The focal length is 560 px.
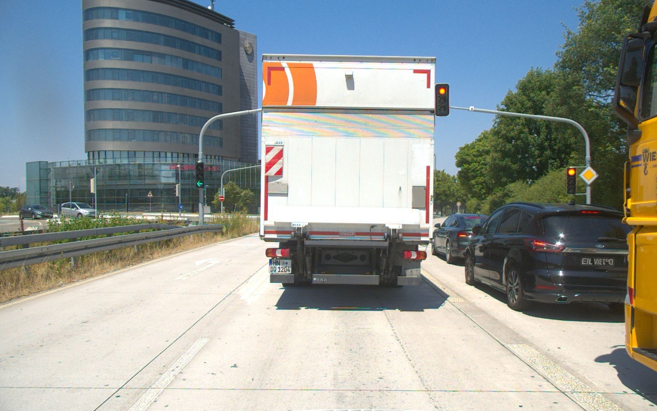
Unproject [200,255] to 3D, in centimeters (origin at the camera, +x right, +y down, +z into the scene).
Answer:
(-399, 147, 1741)

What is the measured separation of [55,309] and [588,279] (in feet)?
25.2

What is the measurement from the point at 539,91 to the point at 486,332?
155 ft

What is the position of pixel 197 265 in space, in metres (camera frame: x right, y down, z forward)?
(-3.36, 1.47, 14.41)

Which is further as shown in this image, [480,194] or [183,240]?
[480,194]

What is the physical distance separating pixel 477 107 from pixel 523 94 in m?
28.9

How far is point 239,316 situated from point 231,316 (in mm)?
116

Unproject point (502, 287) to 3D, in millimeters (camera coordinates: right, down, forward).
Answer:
(3294, 1485, 10560)

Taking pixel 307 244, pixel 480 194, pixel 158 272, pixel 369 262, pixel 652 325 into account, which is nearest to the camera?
pixel 652 325

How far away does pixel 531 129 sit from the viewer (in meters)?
48.8

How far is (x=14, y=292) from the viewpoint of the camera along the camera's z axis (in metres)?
9.58

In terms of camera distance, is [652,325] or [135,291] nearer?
[652,325]

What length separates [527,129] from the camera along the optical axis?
47.8 metres

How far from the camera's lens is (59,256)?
37.4 ft

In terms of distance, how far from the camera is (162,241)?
63.5 ft

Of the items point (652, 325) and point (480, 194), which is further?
point (480, 194)

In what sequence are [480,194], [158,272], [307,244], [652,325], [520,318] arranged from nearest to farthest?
[652,325], [520,318], [307,244], [158,272], [480,194]

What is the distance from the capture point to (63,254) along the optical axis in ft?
37.6

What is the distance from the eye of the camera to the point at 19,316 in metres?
7.83

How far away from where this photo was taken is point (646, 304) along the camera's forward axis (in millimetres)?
4602

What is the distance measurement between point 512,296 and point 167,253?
1179 centimetres

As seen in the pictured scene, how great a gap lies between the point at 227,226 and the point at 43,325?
64.3 ft

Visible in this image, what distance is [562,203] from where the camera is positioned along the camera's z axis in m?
8.89
